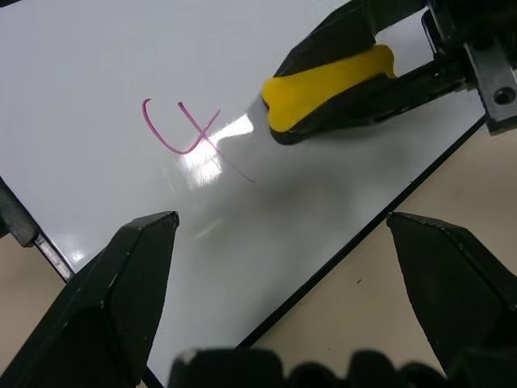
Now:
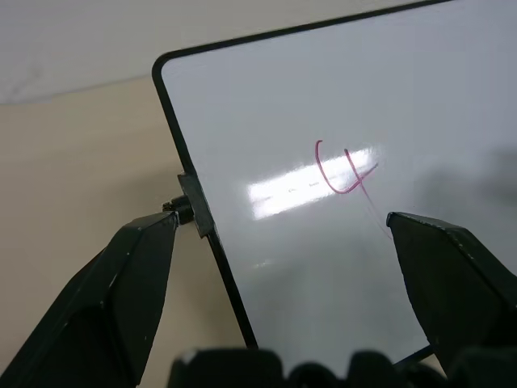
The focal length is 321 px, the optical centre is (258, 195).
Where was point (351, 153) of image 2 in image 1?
[187, 106]
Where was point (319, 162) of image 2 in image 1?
[151, 124]
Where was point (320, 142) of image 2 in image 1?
[147, 101]
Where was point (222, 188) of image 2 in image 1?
[38, 182]
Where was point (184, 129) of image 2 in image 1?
out of view
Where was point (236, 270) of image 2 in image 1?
hidden
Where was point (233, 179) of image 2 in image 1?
[50, 169]
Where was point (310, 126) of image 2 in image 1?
[132, 86]
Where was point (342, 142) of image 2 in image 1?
[175, 96]
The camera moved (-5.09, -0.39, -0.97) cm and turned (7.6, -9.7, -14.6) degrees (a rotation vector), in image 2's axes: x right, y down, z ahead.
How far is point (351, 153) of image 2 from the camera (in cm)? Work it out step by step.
Same point in image 1: (187, 106)
Lens distortion: small
Without the rotation = (187, 106) rotated by (-7.6, 9.7, 14.6) degrees = (261, 144)
Disparity in x = 261 − 351 = -90 px
Pixels from centre = 261 − 258 = 3 px
Depth = (focal length × move right − pixels from centre × move ahead) / disparity = (321 × (-5.09) − 3 × (-0.97)) / (-90) = (-1633.89 − (-2.91)) / (-90) = -1630.98 / (-90) = 18.1 cm
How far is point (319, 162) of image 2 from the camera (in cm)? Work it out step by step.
Same point in image 1: (151, 124)
Lens distortion: small
Without the rotation = (151, 124) rotated by (-7.6, 9.7, 14.6) degrees = (225, 153)
Disparity in x = 225 − 319 = -94 px
Pixels from centre = 225 − 258 = -33 px
Depth = (focal length × move right − pixels from centre × move ahead) / disparity = (321 × (-5.09) − (-33) × (-0.97)) / (-94) = (-1633.89 − 32.01) / (-94) = -1665.9 / (-94) = 17.7 cm
